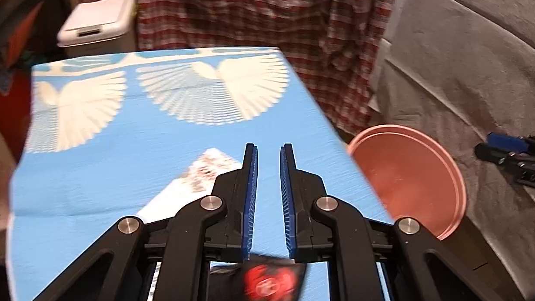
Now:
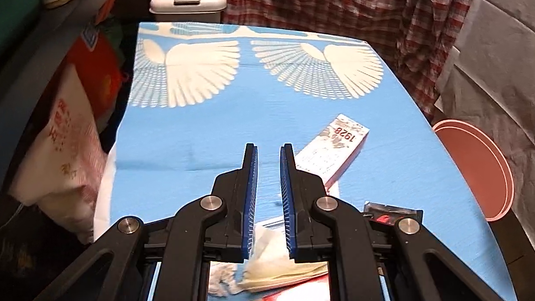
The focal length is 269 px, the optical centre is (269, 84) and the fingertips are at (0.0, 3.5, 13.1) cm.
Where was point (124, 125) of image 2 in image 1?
[20, 173]
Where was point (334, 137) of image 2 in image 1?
[194, 179]
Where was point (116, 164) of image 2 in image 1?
[14, 211]
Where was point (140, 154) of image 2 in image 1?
[31, 201]
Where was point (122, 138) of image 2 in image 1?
[18, 186]
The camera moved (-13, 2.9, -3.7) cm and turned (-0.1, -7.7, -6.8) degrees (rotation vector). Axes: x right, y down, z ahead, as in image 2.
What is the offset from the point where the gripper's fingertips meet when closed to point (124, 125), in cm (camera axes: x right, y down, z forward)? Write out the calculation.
Same point in image 1: (20, 173)
Lens distortion: too large to triangulate
Estimated depth ≈ 30.5 cm
Right of the camera ≈ -18.6 cm
Down from the camera ≈ 5.2 cm
Offset = (right, down, depth) - fingertips = (-18.6, 5.2, 30.5) - (0.0, 3.5, 13.1) = (-18.6, 1.7, 17.4) cm
Would the fingertips close on that exact spot? no
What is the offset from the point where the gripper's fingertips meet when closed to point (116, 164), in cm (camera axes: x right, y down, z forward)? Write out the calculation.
Same point in image 1: (14, 211)
Lens distortion: too large to triangulate
Estimated depth ≈ 26.5 cm
Right of the camera ≈ -17.8 cm
Down from the camera ≈ 9.2 cm
Offset = (right, down, depth) - fingertips = (-17.8, 9.2, 26.5) - (0.0, 3.5, 13.1) = (-17.8, 5.7, 13.4) cm
Would the fingertips close on that exact spot? no
